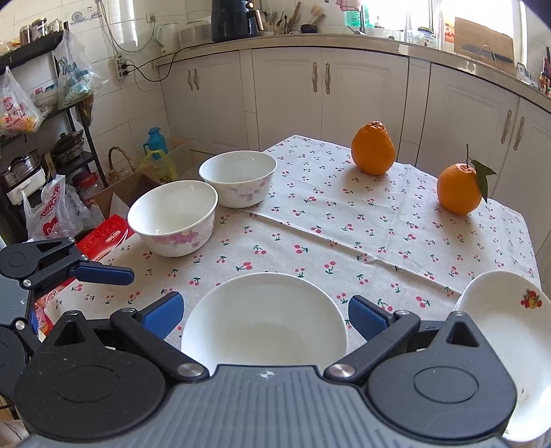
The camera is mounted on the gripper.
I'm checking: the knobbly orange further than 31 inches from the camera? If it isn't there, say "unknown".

no

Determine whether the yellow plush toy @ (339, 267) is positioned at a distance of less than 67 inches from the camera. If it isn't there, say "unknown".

unknown

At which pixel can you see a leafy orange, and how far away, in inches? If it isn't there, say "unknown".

(460, 190), 12 inches

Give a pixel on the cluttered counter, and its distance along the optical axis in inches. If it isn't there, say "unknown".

(310, 39), 32 inches

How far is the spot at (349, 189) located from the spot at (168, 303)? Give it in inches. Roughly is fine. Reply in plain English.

The actual distance between the spot at (349, 189) and the spot at (168, 303) is close to 14 inches.

